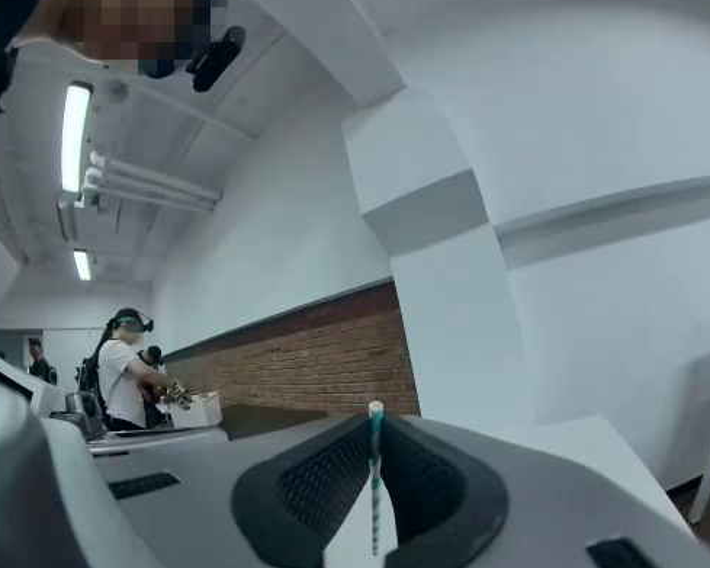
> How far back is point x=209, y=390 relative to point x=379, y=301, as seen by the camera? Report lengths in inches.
43.2 inches
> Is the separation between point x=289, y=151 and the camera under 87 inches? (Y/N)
Y
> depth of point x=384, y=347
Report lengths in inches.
41.2 inches
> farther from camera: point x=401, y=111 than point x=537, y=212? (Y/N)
Y
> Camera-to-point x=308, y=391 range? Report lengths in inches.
51.0 inches
